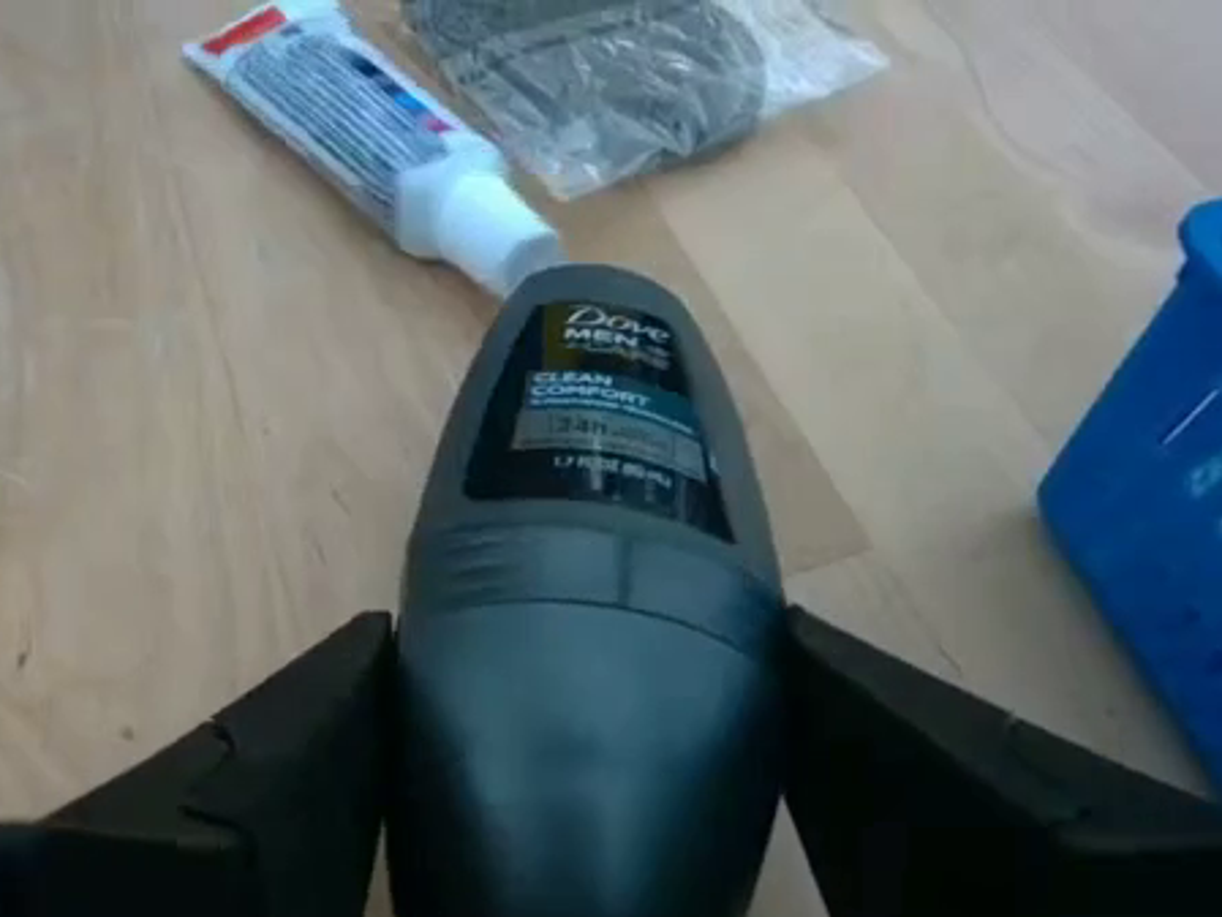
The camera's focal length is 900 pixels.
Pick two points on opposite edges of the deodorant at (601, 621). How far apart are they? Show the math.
Actual span ≈ 4.1 cm
Opposite edges: (398, 621), (785, 621)
Span in the image = 785 - 398 = 387 px
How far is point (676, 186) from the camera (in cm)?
18.5
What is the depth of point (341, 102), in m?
0.17
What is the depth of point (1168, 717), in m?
0.13
